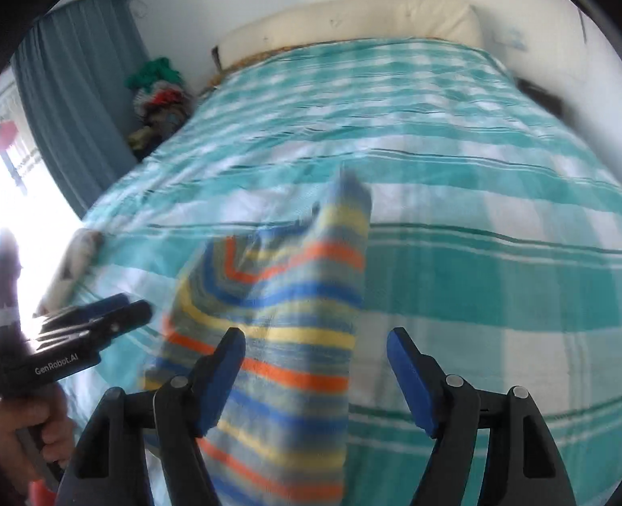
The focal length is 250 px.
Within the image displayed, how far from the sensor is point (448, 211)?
0.702 ft

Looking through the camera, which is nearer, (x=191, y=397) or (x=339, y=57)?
(x=191, y=397)

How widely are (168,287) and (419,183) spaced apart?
0.316 m

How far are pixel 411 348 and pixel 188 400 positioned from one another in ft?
0.273

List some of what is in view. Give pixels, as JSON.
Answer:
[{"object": "grey-blue curtain", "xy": [77, 95]}]

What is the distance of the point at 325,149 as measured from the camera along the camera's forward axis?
1.249 feet

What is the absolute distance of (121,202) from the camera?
23.12 inches

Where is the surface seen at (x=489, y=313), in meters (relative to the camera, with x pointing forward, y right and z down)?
(0.140, 0.129, 0.042)

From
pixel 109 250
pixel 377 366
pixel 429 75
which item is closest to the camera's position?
pixel 377 366

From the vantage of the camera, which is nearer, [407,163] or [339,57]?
[407,163]

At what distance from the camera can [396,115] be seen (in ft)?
1.500

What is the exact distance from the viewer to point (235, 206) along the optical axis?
32.2 cm

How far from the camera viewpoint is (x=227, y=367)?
8.3 centimetres

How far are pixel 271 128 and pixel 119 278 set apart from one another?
0.497 metres

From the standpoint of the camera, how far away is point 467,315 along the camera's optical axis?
14.5cm

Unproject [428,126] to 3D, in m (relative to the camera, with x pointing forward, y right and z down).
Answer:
(0.381, 0.218, -0.239)

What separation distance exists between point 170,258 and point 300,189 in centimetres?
19.4

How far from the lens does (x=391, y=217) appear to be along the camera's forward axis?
22.9cm
